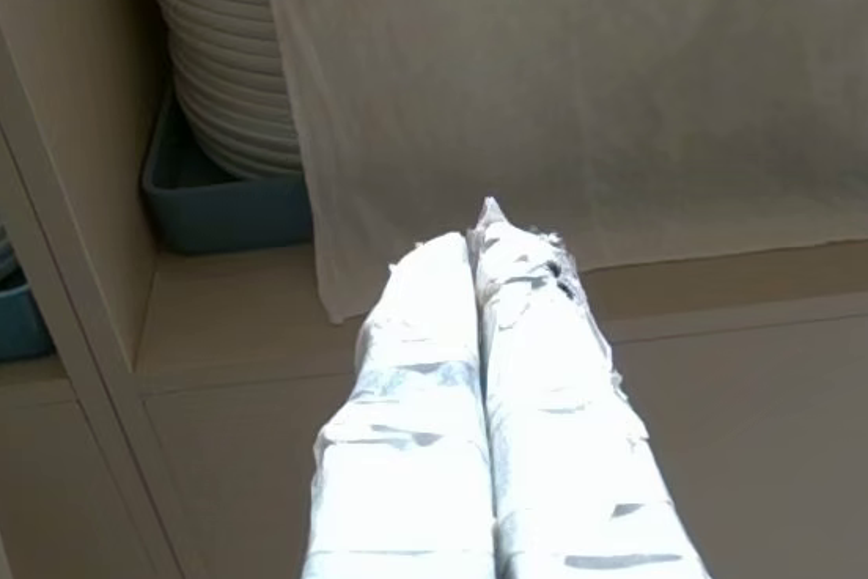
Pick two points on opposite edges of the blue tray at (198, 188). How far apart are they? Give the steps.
Real span ≈ 8.4 cm
Opposite edges: (146, 154), (283, 245)
Span in the image = √((283 − 146)² + (245 − 154)²) = 164 px
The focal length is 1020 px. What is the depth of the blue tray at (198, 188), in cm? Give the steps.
Depth = focal length × real span / span in the image = 1020 × 8.4 / 164 = 52.2 cm
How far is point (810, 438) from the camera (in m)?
0.517
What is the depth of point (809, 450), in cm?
52.2
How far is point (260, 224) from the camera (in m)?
0.524
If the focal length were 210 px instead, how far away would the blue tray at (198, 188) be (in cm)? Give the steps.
Depth = focal length × real span / span in the image = 210 × 8.4 / 164 = 10.8 cm
